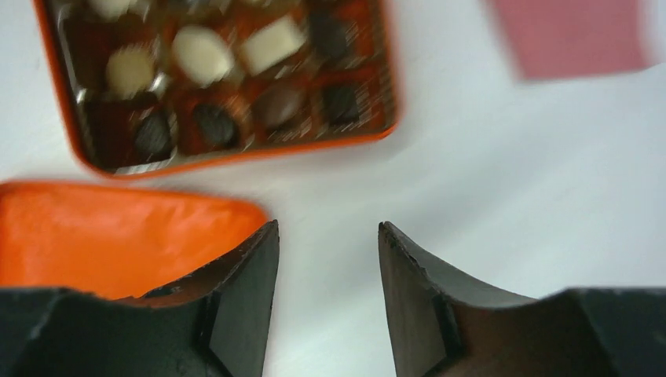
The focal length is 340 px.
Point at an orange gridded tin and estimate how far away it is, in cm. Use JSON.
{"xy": [160, 121], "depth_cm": 20.5}
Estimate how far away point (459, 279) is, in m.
0.084
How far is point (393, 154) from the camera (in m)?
0.256
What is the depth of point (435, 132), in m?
0.258
